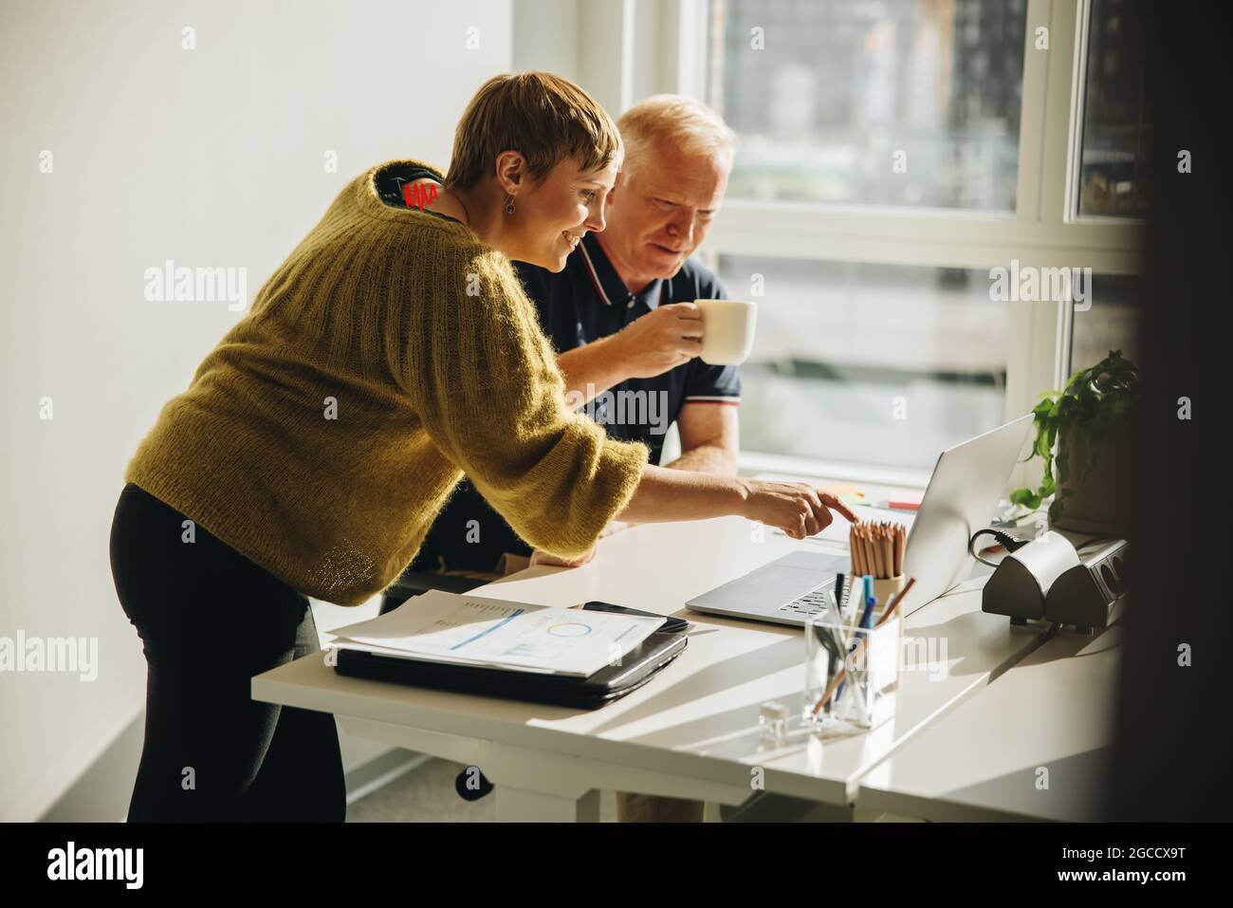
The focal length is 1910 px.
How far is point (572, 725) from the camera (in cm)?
172.2
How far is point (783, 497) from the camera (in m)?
2.054
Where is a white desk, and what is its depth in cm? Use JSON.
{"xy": [677, 702], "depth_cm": 179.4}
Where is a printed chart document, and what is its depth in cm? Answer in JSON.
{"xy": [500, 634], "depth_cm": 187.5}
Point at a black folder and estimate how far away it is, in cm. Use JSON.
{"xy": [522, 680], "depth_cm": 176.7}
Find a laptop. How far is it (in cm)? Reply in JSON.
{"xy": [923, 554], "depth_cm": 203.2}
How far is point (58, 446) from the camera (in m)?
2.325
